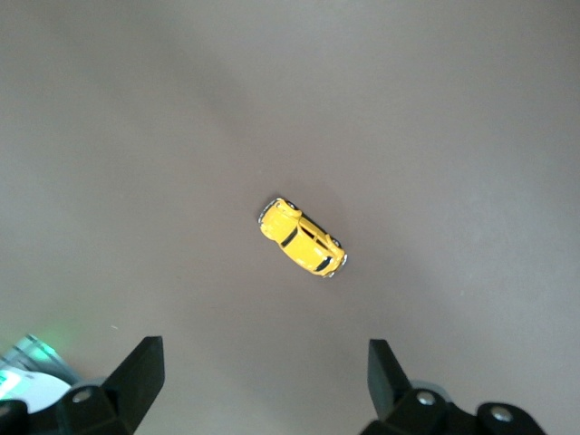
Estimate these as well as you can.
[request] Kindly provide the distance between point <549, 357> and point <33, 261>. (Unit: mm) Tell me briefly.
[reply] Estimated: 692 millimetres.
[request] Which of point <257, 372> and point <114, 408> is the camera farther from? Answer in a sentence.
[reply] Point <257, 372> is the farther one.
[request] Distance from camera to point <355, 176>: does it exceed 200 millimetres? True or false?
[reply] True.
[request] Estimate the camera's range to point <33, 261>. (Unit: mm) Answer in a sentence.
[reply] It's roughly 489 millimetres from the lens.
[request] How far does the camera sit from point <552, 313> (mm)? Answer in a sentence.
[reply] It's roughly 408 millimetres from the lens.
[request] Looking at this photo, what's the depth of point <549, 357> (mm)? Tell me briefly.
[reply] Looks like 426 millimetres.
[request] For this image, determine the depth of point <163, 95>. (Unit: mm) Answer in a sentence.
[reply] The depth is 391 millimetres.
